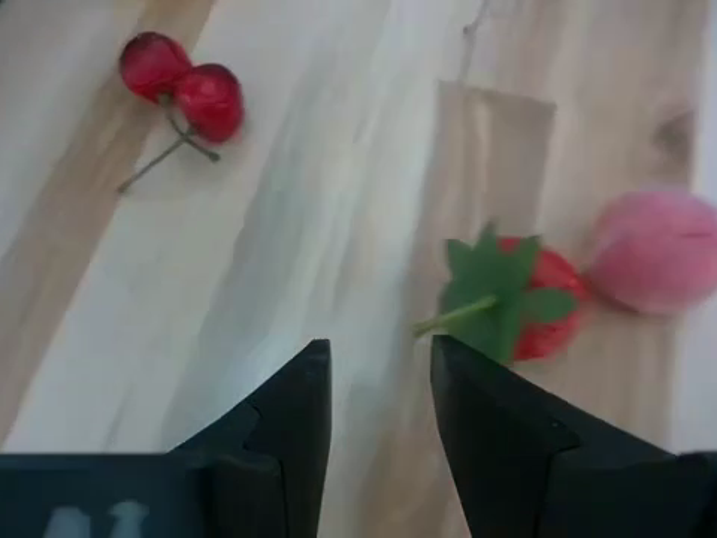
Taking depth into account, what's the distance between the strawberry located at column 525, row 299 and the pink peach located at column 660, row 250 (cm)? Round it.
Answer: approximately 4 cm
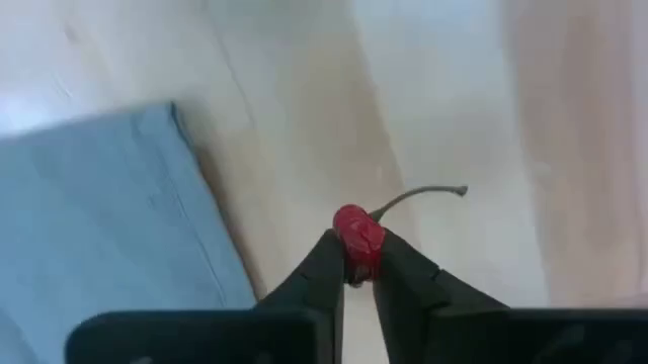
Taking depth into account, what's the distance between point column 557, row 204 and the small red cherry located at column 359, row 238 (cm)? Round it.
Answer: approximately 8 cm
